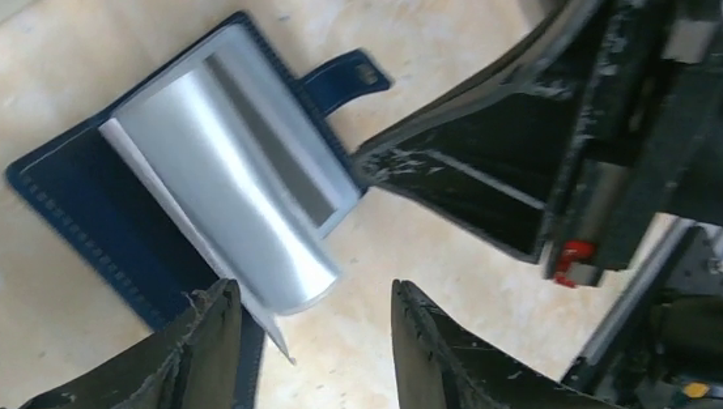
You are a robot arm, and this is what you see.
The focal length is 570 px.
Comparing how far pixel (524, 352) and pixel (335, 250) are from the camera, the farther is pixel (524, 352).
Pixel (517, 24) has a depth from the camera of 36.8 centimetres.
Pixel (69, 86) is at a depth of 20.6 centimetres.
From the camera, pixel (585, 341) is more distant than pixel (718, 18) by 26.1 centimetres.
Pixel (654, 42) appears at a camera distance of 14.8 centimetres.
